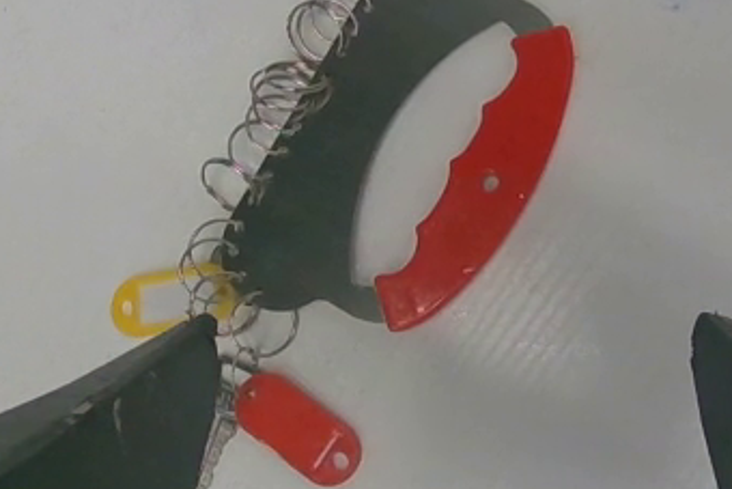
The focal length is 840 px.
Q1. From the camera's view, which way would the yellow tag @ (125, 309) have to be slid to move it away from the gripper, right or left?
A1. Left

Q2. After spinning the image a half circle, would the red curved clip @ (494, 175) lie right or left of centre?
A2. Left

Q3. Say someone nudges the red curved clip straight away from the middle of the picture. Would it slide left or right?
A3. Right

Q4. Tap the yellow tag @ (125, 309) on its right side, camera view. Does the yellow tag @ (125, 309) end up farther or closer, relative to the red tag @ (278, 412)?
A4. Farther

